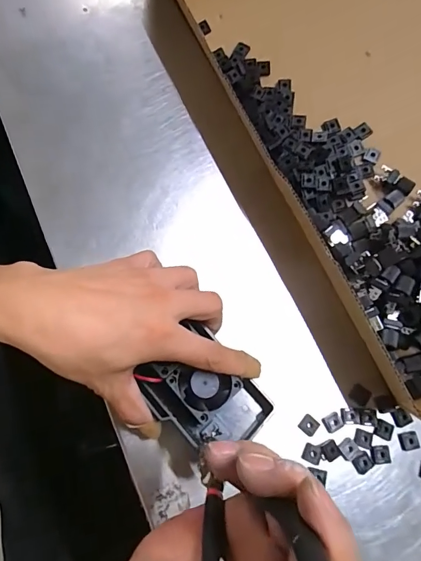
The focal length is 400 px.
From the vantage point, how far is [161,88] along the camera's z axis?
0.383m

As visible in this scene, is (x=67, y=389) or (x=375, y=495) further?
(x=67, y=389)

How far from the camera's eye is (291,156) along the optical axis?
36.6 cm

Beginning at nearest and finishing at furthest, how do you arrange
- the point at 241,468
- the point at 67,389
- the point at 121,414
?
the point at 241,468 → the point at 121,414 → the point at 67,389

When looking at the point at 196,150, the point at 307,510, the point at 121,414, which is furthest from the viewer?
the point at 196,150

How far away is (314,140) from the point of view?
14.39 inches

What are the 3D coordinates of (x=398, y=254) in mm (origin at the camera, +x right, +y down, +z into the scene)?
(148, -20, 320)

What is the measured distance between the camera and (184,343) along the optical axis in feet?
0.830

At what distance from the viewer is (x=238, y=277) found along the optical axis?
0.359 metres

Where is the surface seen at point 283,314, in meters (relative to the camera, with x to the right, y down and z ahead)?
(0.065, 0.030, 0.357)

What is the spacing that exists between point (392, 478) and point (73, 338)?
26.5 centimetres

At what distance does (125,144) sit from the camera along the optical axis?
360mm

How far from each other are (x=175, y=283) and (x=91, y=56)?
10.03 inches

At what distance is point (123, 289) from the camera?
0.253 m

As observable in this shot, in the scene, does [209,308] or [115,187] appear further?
[115,187]

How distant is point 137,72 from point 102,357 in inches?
11.27

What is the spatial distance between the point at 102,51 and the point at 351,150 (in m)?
0.255

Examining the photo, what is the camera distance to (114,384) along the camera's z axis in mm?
250

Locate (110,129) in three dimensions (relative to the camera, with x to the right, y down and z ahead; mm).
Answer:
(-91, -138, 359)

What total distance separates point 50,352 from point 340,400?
230 mm

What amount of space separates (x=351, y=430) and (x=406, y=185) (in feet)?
0.694

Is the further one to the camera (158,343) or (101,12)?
(101,12)

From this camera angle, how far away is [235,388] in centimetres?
28.0
